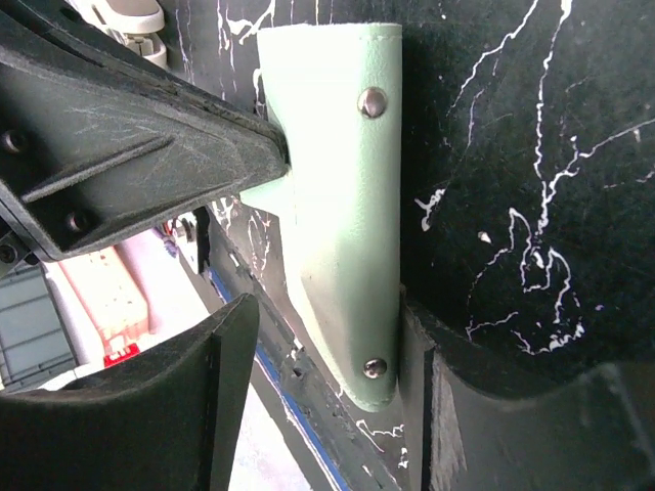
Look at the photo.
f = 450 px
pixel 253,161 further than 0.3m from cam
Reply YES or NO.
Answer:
NO.
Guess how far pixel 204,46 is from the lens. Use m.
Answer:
Approximately 0.219m.
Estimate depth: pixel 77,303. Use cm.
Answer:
Approximately 69.9cm.
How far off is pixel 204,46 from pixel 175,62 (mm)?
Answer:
Approximately 47mm.
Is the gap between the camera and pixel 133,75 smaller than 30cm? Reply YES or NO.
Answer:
YES.
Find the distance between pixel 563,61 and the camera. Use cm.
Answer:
Approximately 8.4cm.
